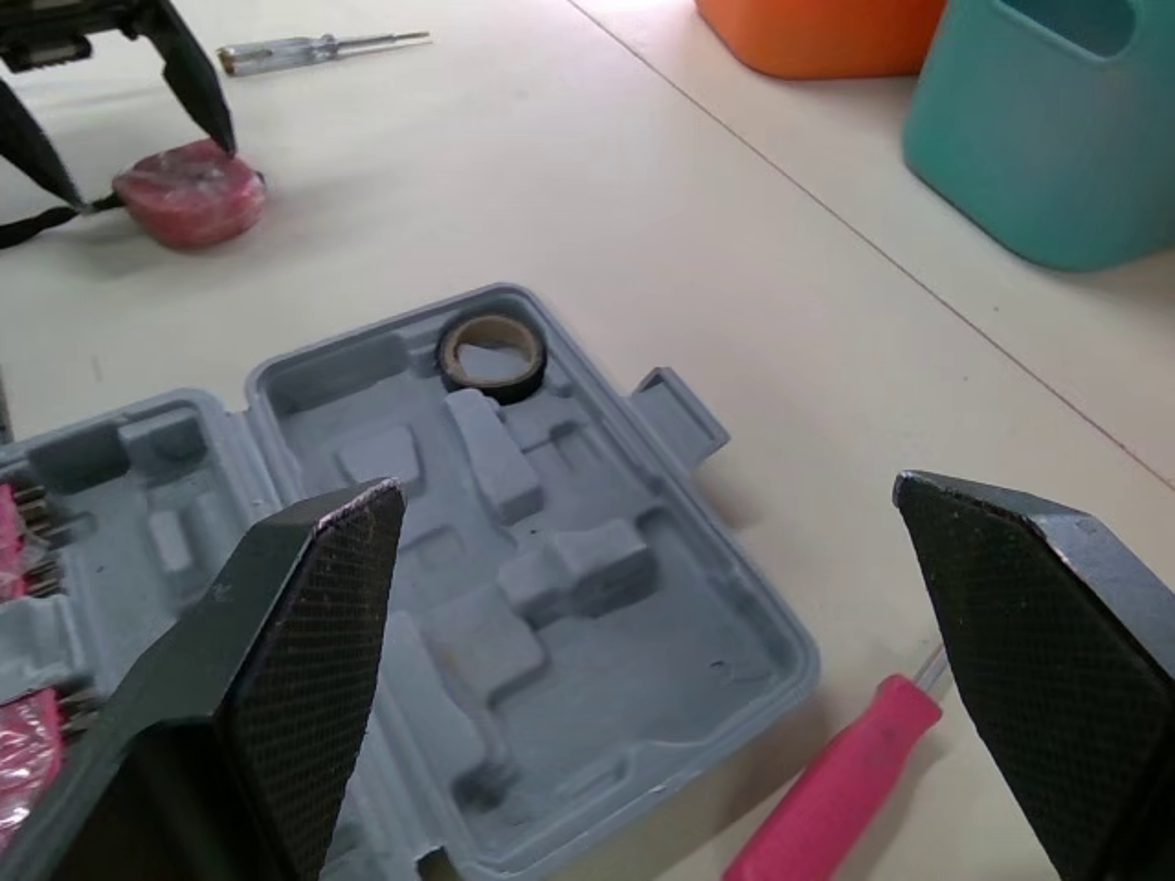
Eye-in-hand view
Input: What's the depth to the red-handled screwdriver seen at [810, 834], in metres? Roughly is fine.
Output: 0.18 m
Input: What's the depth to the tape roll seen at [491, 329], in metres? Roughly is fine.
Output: 0.30 m
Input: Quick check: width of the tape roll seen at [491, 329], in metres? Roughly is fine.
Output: 0.04 m
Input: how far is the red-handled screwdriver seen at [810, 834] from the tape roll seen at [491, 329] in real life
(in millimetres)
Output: 213 mm
